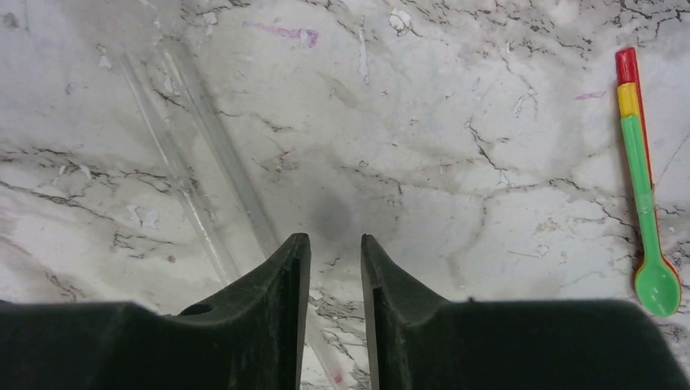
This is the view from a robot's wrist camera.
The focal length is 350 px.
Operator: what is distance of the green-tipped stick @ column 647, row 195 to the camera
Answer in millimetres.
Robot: Approximately 153 mm.
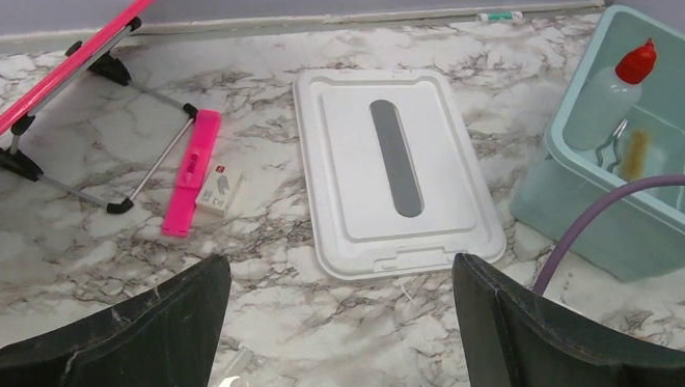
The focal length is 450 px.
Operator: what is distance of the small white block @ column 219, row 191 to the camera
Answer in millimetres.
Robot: Approximately 479 mm.
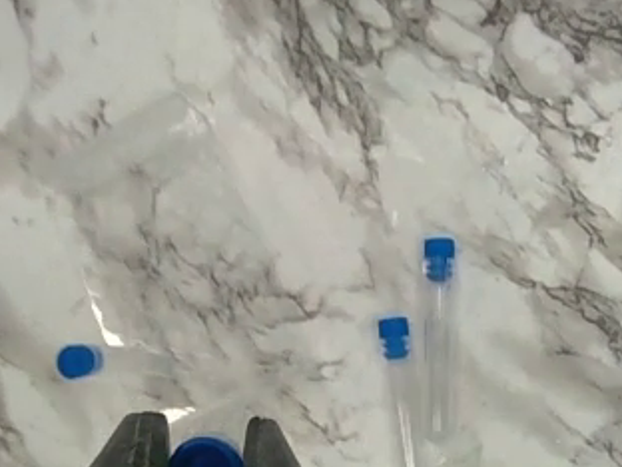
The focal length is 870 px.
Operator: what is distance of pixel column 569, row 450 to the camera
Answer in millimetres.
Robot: Approximately 351 mm.
